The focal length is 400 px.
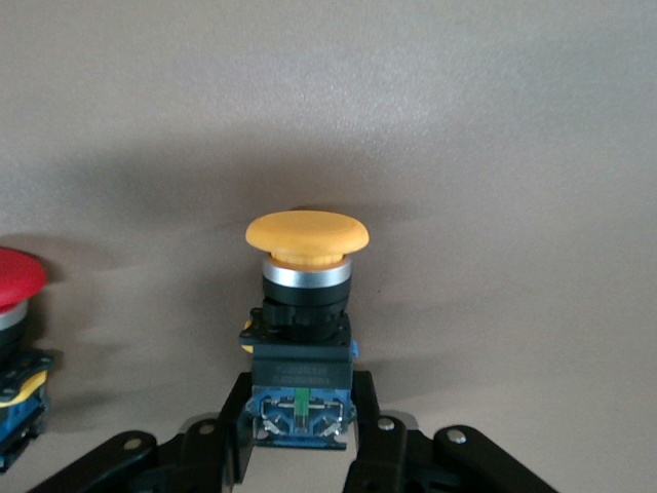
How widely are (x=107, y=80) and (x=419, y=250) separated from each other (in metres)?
0.12

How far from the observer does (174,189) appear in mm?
140

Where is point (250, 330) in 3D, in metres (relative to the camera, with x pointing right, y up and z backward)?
(-0.027, -0.028, -0.134)

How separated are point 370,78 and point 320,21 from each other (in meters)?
0.02

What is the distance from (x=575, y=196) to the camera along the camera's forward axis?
149 millimetres

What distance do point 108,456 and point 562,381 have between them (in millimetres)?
169

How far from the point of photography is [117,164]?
13.7 centimetres

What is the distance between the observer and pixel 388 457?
0.10m

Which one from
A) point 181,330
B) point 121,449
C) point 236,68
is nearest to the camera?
point 121,449

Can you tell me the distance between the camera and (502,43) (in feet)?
0.44

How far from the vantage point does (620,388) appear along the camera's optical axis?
170 mm

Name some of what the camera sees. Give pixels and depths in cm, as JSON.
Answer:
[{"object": "yellow button", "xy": [305, 234], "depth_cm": 12.5}]

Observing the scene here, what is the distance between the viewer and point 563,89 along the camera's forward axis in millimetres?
140

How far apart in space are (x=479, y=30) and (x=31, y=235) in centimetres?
17.3

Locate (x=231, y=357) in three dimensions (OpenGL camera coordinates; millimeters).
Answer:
(-39, -43, -157)

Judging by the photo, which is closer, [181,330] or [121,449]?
[121,449]

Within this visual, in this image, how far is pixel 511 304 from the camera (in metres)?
0.16

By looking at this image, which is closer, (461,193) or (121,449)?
(121,449)
